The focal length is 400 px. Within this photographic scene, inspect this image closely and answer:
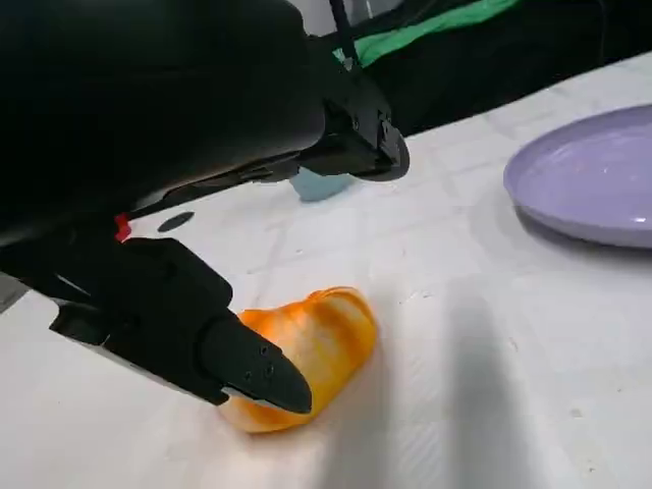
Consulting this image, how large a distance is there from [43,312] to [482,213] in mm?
501

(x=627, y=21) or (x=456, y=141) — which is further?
(x=627, y=21)

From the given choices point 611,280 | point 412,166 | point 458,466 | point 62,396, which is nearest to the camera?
point 458,466

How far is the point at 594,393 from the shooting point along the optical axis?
0.17 metres

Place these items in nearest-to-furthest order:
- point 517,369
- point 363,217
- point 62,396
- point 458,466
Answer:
point 458,466
point 517,369
point 62,396
point 363,217

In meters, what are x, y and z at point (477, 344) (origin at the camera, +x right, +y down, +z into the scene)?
(0.079, 0.054, 0.217)

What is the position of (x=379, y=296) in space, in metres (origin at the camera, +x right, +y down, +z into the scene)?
(0.034, 0.036, 0.282)

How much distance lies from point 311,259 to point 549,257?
18.9 cm

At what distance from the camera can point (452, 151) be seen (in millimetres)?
466

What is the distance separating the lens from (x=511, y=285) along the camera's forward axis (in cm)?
24.7

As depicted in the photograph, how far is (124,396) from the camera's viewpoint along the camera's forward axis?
283 millimetres

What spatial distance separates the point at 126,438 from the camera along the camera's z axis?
0.25 m

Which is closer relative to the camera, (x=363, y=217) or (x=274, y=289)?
(x=274, y=289)

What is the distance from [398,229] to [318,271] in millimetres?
80

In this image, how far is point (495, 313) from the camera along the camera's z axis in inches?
9.17

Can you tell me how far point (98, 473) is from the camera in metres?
0.23

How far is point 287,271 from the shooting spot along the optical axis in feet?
1.17

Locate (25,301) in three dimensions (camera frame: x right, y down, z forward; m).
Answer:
(-0.408, 0.074, 0.530)

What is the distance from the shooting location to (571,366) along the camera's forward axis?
7.39 inches

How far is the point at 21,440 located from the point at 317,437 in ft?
0.75

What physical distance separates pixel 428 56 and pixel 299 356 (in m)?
0.74

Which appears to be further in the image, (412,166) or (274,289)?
(412,166)

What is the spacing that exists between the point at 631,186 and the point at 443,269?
150 mm
